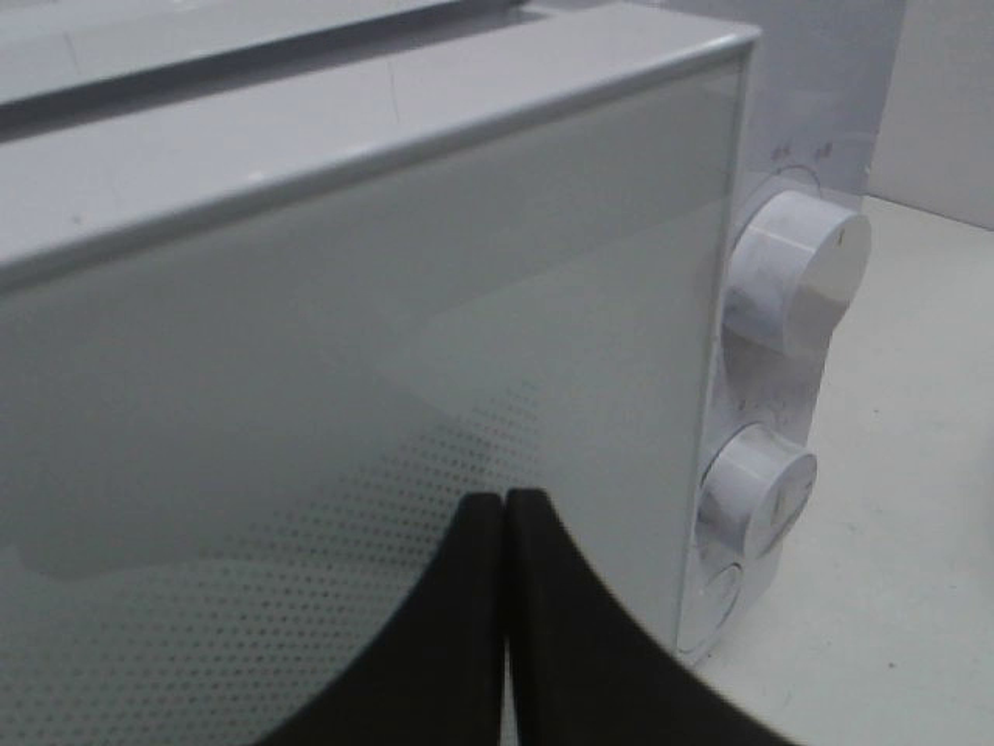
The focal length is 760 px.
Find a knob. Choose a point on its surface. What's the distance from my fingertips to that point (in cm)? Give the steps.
Where the fingertips would meet: at (493, 540), depth ≈ 12.1 cm
Knob: at (802, 249), depth ≈ 18.0 cm
Ahead = object depth − fingertip depth = 18.0 − 12.1 = 5.9 cm
Right of the fingertips ≈ 7.2 cm
Down from the fingertips ≈ -5.3 cm
Total distance = √(ahead² + right² + down²) = √(5.9² + 7.2² + (-5.3)²) = 10.7 cm
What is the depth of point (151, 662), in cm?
9.6
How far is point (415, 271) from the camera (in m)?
0.099
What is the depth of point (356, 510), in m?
0.109
